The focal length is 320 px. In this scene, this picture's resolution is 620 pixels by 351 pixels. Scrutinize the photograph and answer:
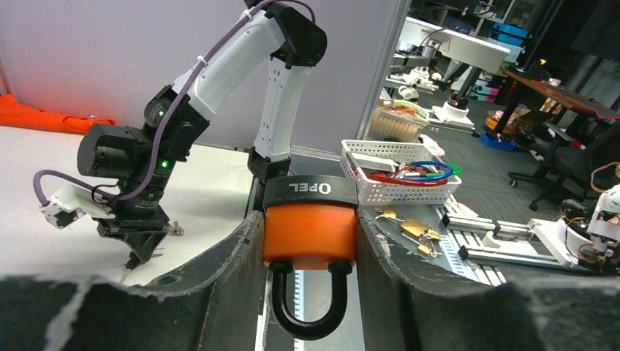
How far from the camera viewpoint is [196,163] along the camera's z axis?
824 mm

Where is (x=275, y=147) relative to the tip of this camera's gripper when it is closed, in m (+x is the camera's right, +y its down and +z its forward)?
(-0.075, -0.075, 0.464)

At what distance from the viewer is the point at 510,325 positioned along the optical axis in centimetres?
3.7

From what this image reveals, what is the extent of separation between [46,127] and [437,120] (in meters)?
1.361

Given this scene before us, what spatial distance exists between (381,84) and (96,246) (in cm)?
77.7

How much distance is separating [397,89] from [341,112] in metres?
0.562

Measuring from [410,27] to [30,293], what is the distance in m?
1.248

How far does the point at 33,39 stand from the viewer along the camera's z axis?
31.75 inches

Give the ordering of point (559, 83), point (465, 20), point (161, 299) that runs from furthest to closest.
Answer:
point (465, 20)
point (559, 83)
point (161, 299)

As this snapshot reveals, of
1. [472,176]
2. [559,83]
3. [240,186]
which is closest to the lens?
[240,186]

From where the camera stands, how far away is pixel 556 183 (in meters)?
2.809

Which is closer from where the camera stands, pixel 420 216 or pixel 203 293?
pixel 203 293

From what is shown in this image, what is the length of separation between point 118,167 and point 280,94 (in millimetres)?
277

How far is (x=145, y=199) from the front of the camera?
458mm

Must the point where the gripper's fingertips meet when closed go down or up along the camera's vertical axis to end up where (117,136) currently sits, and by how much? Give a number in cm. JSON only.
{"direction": "up", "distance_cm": 7.0}

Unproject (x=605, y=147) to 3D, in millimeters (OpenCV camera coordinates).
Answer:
(2106, -212, 2267)

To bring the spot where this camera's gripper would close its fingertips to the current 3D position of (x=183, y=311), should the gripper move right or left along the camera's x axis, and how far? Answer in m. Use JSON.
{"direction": "left", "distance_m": 0.020}

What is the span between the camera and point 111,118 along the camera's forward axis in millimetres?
936

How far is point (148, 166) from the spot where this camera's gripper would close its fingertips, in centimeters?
36.5

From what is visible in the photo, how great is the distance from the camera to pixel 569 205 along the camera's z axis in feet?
2.633

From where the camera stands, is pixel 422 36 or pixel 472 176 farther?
pixel 472 176

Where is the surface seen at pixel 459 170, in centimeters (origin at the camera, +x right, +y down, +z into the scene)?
(41.8, -1.7, 90.9)

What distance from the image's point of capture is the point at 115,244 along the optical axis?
1.863 feet

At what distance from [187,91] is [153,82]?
54.7 cm

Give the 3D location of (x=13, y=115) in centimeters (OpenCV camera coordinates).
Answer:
(-77.9, -15.9, 80.7)

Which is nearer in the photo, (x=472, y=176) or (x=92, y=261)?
(x=92, y=261)

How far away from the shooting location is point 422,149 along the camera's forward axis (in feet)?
3.323
